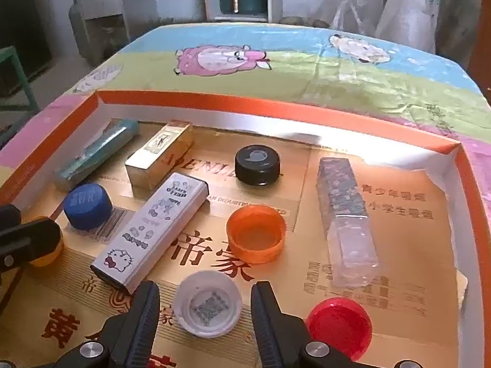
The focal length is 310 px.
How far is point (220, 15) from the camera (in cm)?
143.9
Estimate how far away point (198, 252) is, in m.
0.165
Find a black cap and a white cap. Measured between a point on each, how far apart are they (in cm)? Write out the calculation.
Black cap: pixel (257, 162), depth ≈ 19.5 cm
White cap: pixel (206, 299), depth ≈ 14.0 cm
Gap in the image plane ≈ 7.8 cm
Depth gap = 19.5 - 14.0 = 5.5 cm
Distance = √(gap in the image plane² + depth gap²) = √(7.8² + 5.5²) = 9.5 cm
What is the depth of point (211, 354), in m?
0.131
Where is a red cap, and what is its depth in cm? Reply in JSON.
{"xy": [338, 322], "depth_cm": 12.3}
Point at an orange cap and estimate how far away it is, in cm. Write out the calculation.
Location: (257, 228)
Opposite edges: (227, 234), (285, 234)
Size in the image = 285 - 227 = 58 px
Physical size ≈ 3.0 cm
Depth = focal length · physical size / size in the image = 310 · 3.0 / 58 = 16.0 cm
